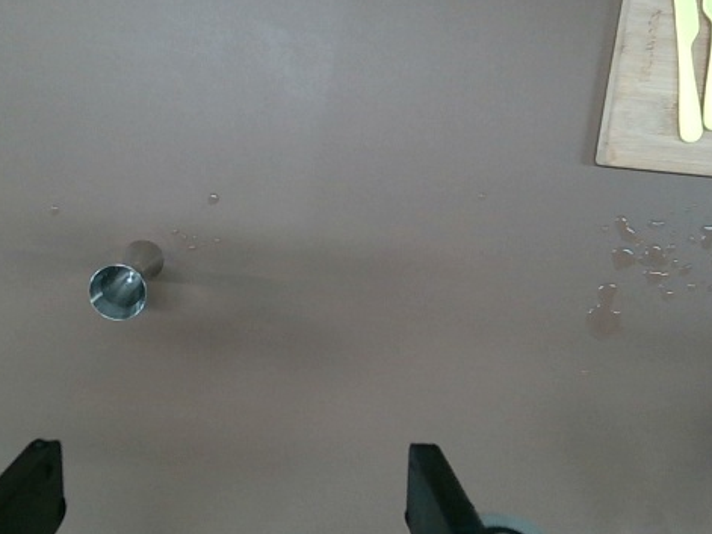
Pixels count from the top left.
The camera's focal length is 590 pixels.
The approach depth from the fingertips to the metal jigger at x=121, y=289 is about 34.7 centimetres.
With respect to the fingers, the metal jigger at x=121, y=289 is located on the left.
